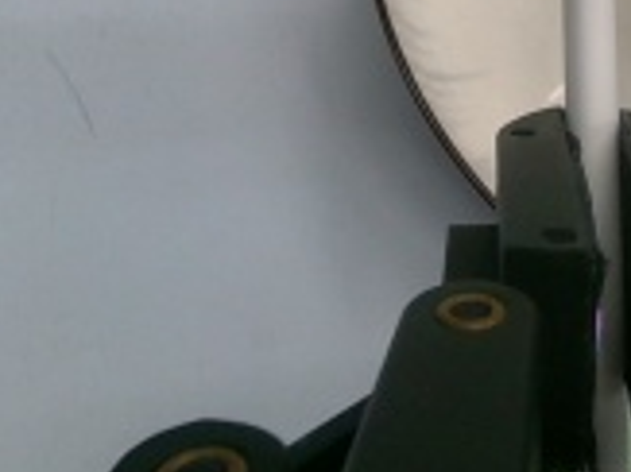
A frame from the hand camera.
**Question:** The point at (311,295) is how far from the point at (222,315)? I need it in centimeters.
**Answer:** 1.8 centimeters.

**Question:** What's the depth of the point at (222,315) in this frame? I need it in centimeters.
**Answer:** 17.6 centimeters.

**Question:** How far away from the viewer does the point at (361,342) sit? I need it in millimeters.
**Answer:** 176 millimeters.

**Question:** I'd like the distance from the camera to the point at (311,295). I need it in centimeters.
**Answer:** 17.8 centimeters.

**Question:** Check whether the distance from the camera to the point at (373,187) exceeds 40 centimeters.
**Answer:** No.

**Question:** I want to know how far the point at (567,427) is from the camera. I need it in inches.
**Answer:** 3.0 inches.

